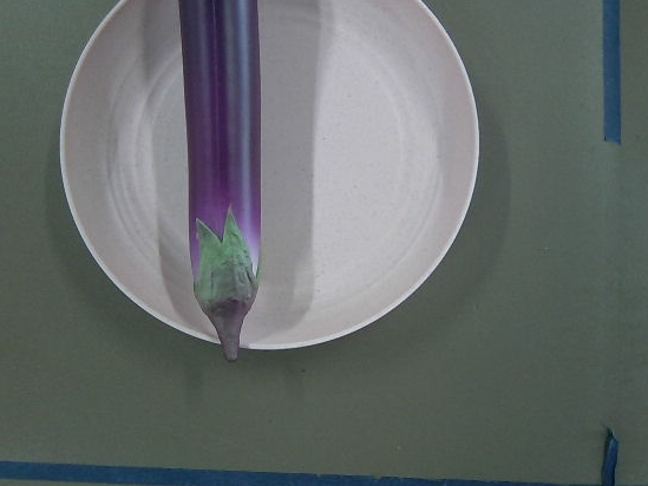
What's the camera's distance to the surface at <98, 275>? Roughly 12.8 in
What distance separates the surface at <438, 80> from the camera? Roughly 12.2 in
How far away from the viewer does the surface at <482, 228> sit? Roughly 12.6 in
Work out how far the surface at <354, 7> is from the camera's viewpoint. Roughly 12.7 in
